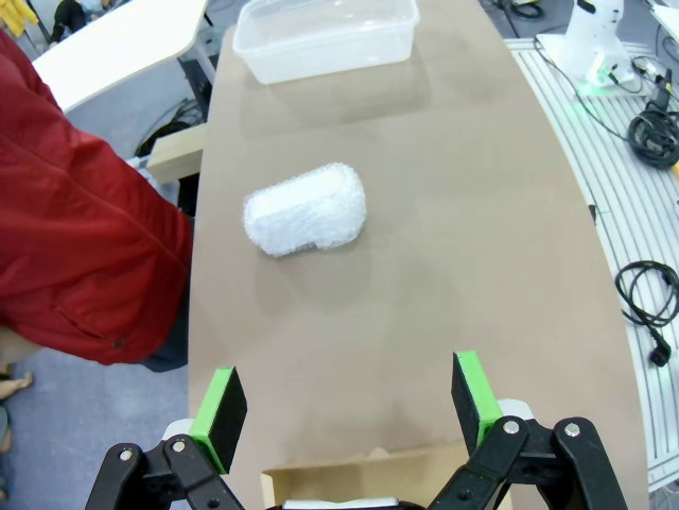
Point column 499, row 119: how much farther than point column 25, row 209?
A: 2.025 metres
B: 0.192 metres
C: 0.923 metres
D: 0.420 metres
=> B
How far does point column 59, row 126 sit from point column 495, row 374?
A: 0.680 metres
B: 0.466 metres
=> A
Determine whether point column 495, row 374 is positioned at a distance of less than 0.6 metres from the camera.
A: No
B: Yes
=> B
